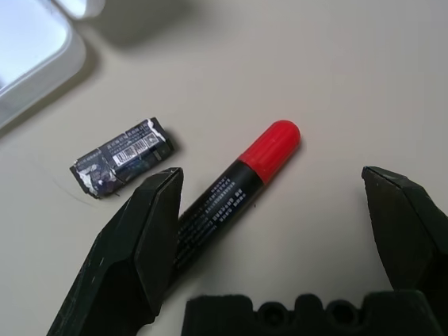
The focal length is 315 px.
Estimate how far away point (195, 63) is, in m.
0.166
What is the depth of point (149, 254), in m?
0.082
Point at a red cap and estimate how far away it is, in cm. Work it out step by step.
Pixel: (272, 152)
Endpoints: (260, 135), (286, 161)
Apparent size = sqrt((286 - 260)^2 + (161 - 135)^2) = 37 px
Real size: about 1.7 cm
Depth = focal length * real size / apparent size = 315 * 1.7 / 37 = 14.5 cm
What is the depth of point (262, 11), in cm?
17.9
